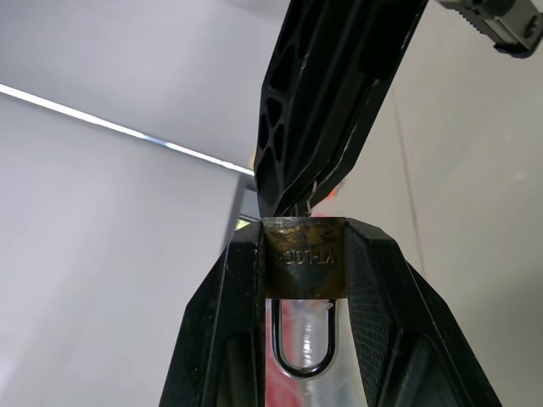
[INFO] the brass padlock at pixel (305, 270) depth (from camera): 9.3 cm.
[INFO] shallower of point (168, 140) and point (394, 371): Point (394, 371).
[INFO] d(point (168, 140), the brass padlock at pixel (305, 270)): 93.9 cm.
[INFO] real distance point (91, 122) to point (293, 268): 100.1 cm.
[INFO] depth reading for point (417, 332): 5.7 cm.
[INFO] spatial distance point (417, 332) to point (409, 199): 29.8 cm.
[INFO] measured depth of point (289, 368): 10.6 cm.
